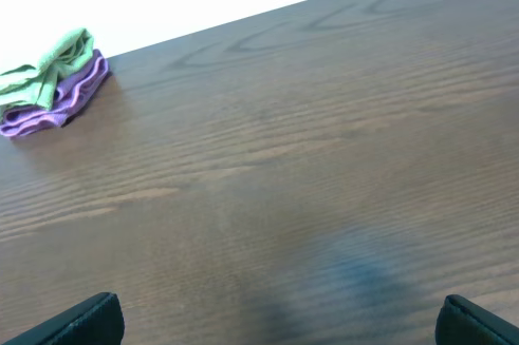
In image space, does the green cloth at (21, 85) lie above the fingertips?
yes
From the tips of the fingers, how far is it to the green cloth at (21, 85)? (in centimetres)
43.3
